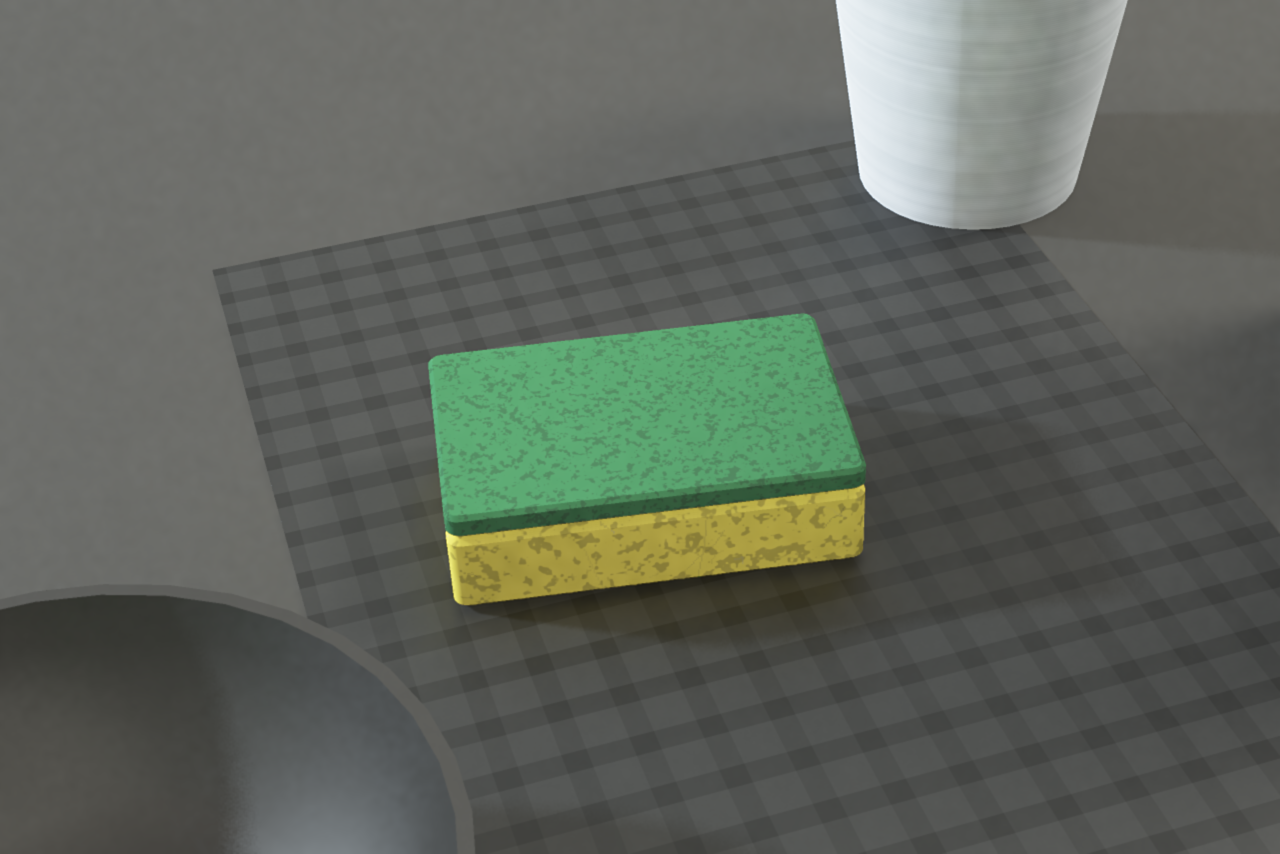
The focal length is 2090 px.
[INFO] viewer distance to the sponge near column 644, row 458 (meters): 0.459
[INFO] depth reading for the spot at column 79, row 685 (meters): 0.414
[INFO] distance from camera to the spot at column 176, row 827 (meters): 0.408
